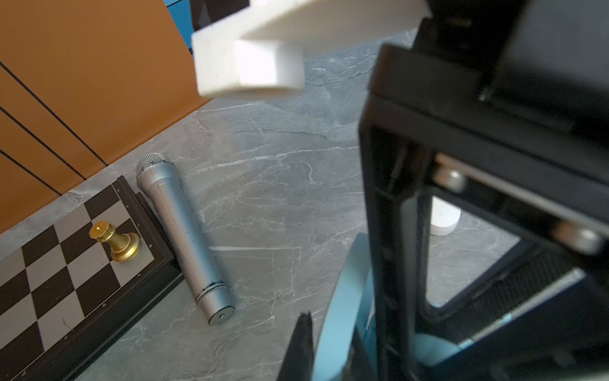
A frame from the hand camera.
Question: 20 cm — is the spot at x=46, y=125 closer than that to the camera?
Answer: Nope.

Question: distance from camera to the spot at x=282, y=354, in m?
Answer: 0.280 m.

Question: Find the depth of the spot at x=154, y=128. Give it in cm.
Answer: 52.1 cm.

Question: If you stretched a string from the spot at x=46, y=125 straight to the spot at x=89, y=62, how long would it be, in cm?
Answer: 10.2 cm.

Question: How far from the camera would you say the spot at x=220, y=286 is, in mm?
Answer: 302 mm.

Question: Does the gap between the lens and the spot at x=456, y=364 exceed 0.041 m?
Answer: Yep.

